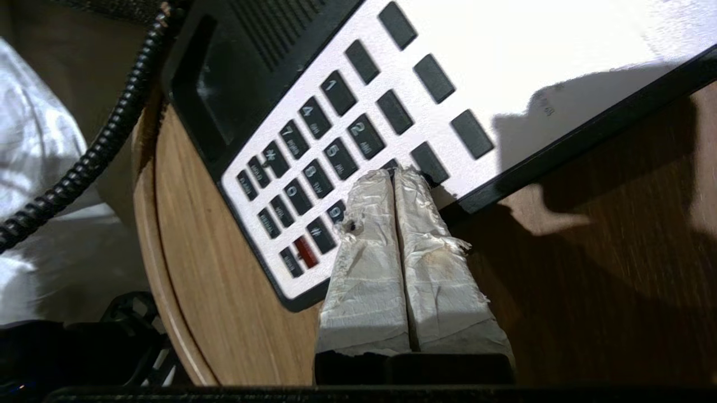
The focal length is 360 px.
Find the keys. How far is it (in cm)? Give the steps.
Pixel: (334, 159)
Opposite edges: (330, 143), (350, 175)
Size in the image = sqrt((350 - 330)^2 + (175 - 143)^2) = 38 px
Real size: about 1.5 cm
Distance = focal length * real size / size in the image = 360 * 1.5 / 38 = 14.2 cm
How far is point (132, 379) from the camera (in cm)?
47.2
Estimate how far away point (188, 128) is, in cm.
19.9
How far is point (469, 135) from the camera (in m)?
0.112
